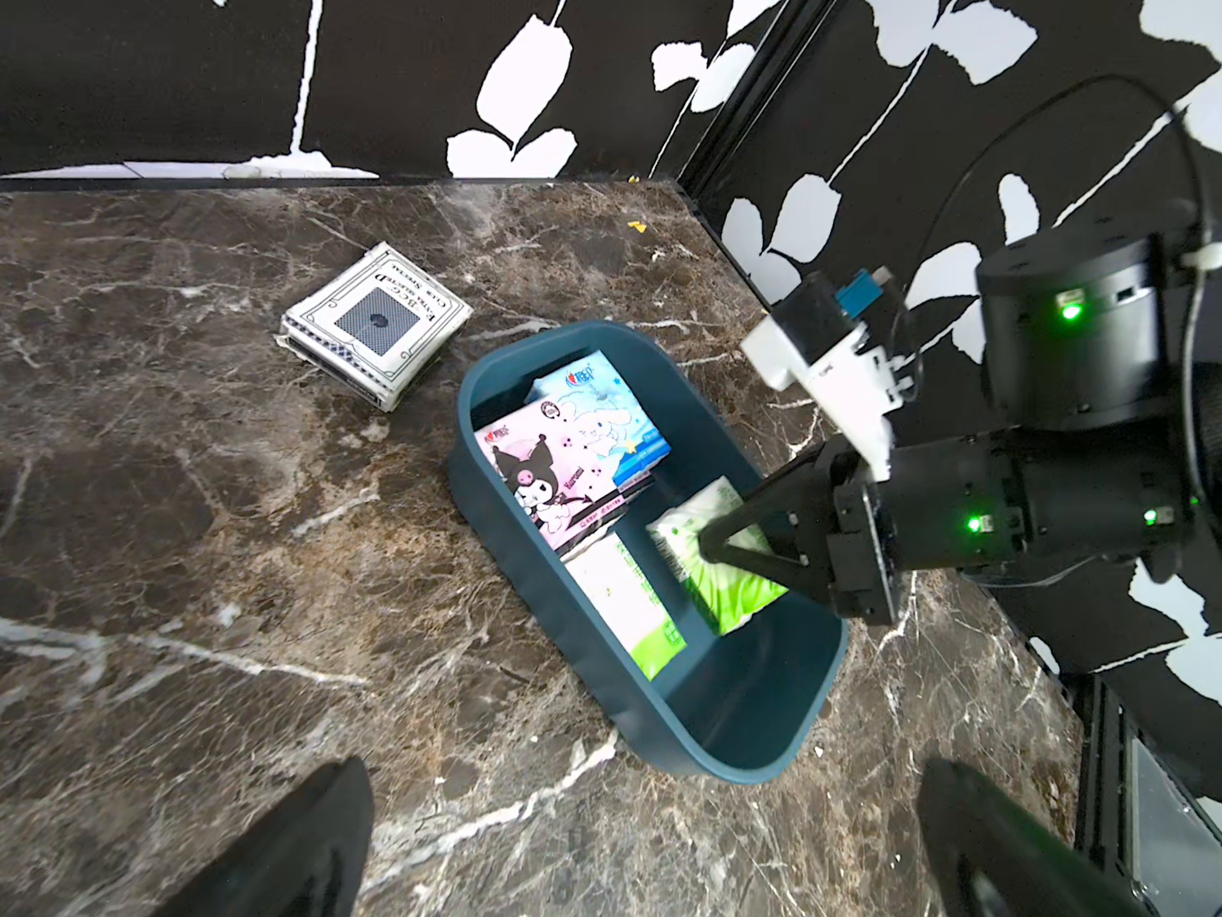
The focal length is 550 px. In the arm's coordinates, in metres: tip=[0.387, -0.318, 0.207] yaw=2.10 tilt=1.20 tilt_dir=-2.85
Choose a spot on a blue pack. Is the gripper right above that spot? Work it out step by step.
Blue pack: pixel (595, 400)
Where the gripper would land: (417, 872)
Error right in the image: about 0.032 m
Error up in the image: about 0.213 m
Image right, in the arm's axes = (cos(yaw), sin(yaw)) = (cos(2.10), sin(2.10)) = (-0.505, 0.863)
Image up, in the arm's axes = (-sin(yaw), cos(yaw)) = (-0.863, -0.505)
Move = error right * image right + error up * image up = 0.032 * (-0.505, 0.863) + 0.213 * (-0.863, -0.505) = (-0.200, -0.080) m
New position = tip + move = (0.387, -0.318) + (-0.200, -0.080) = (0.187, -0.398) m
Distance to move = sqrt((-0.200)^2 + (-0.080)^2) = 0.215 m
Lined up (within 0.02 m)? 0.215 >= 0.02, so no
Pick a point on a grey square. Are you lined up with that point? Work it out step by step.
Grey square: pixel (377, 321)
Where the gripper would land: (417, 872)
Error right in the image: about -0.091 m
Error up in the image: about 0.241 m
Image right, in the arm's axes = (cos(yaw), sin(yaw)) = (cos(2.10), sin(2.10)) = (-0.505, 0.863)
Image up, in the arm's axes = (-sin(yaw), cos(yaw)) = (-0.863, -0.505)
Move = error right * image right + error up * image up = -0.091 * (-0.505, 0.863) + 0.241 * (-0.863, -0.505) = (-0.162, -0.200) m
New position = tip + move = (0.387, -0.318) + (-0.162, -0.200) = (0.225, -0.518) m
Distance to move = sqrt((-0.162)^2 + (-0.200)^2) = 0.257 m
Lined up (within 0.02 m)? 0.257 >= 0.02, so no
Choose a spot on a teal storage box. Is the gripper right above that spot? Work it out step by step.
Teal storage box: pixel (726, 709)
Where the gripper would land: (417, 872)
Error right in the image: about 0.160 m
Error up in the image: about 0.083 m
Image right, in the arm's axes = (cos(yaw), sin(yaw)) = (cos(2.10), sin(2.10)) = (-0.505, 0.863)
Image up, in the arm's axes = (-sin(yaw), cos(yaw)) = (-0.863, -0.505)
Move = error right * image right + error up * image up = 0.160 * (-0.505, 0.863) + 0.083 * (-0.863, -0.505) = (-0.152, 0.096) m
New position = tip + move = (0.387, -0.318) + (-0.152, 0.096) = (0.235, -0.222) m
Distance to move = sqrt((-0.152)^2 + 0.096^2) = 0.180 m
Lined up (within 0.02 m)? 0.180 >= 0.02, so no
